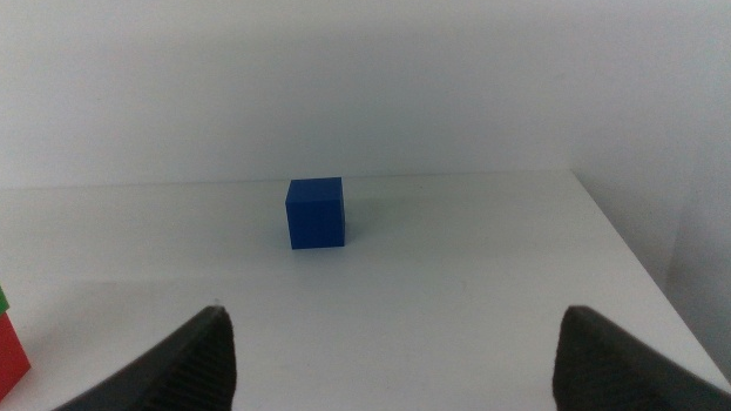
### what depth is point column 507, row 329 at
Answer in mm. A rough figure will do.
approximately 400 mm

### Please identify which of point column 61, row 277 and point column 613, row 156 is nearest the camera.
point column 61, row 277

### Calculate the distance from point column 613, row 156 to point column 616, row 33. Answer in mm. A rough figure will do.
approximately 146 mm

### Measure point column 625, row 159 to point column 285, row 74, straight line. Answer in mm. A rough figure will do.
approximately 421 mm

